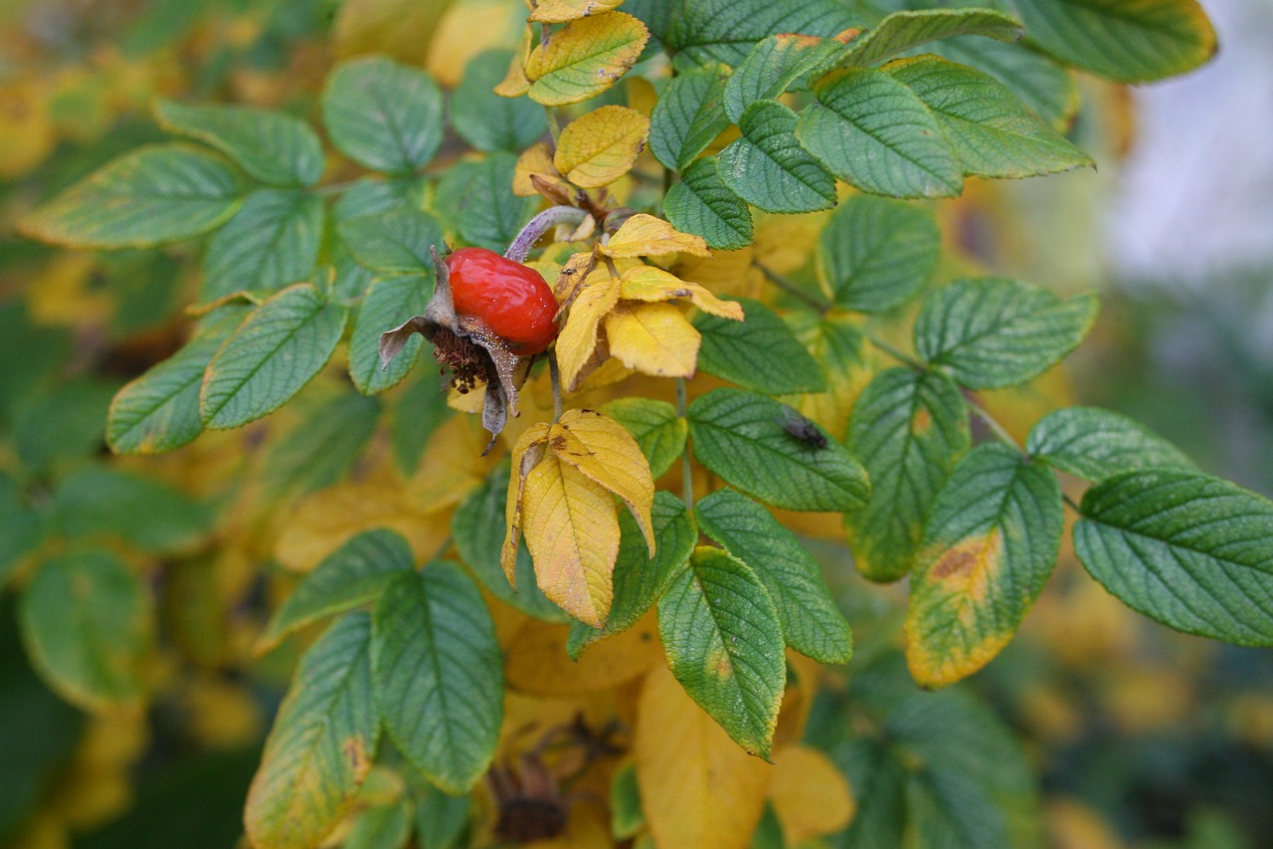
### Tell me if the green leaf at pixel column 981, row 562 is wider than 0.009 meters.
Yes

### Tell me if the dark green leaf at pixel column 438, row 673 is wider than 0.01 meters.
Yes

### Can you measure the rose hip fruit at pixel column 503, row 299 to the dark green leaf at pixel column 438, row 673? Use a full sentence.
Taking depth into account, the rose hip fruit at pixel column 503, row 299 and the dark green leaf at pixel column 438, row 673 are 0.07 meters apart.

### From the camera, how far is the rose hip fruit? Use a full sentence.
Relative to the camera, the rose hip fruit sits at a depth of 0.18 meters.

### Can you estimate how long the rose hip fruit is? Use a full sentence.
The length of the rose hip fruit is about 0.02 meters.

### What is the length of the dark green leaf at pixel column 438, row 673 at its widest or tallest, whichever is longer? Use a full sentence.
Judging from the image, the dark green leaf at pixel column 438, row 673 is about 0.04 meters long.

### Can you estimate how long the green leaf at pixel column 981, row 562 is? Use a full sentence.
Lengthwise, the green leaf at pixel column 981, row 562 comes in at around 0.04 meters.

